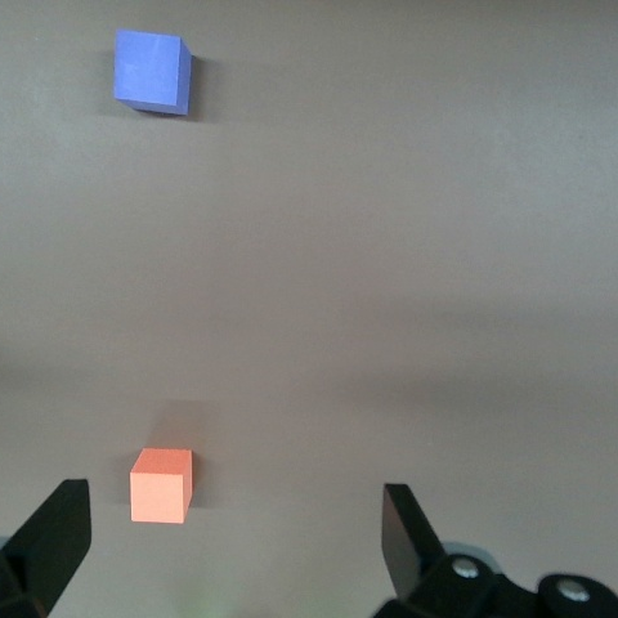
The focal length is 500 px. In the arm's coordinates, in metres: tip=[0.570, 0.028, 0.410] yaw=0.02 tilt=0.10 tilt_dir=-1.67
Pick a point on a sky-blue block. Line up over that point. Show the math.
Sky-blue block: at (151, 61)
Where the gripper would land: (264, 287)
Gap right in the picture ≈ -0.102 m
Gap up in the picture ≈ 0.224 m
Picture right, in the arm's axes = (cos(yaw), sin(yaw)) = (cos(0.02), sin(0.02)) = (1.000, 0.020)
Picture up, in the arm's axes = (-sin(yaw), cos(yaw)) = (-0.020, 1.000)
Move = gap right × picture right + gap up × picture up = -0.102 × (1.000, 0.020) + 0.224 × (-0.020, 1.000) = (-0.106, 0.222) m
New position = tip + move = (0.570, 0.028) + (-0.106, 0.222) = (0.464, 0.250) m
Length of the move = √((-0.106)² + 0.222²) = 0.246 m
Lined up already (within 0.02 m)? 0.246 ≥ 0.02, so no
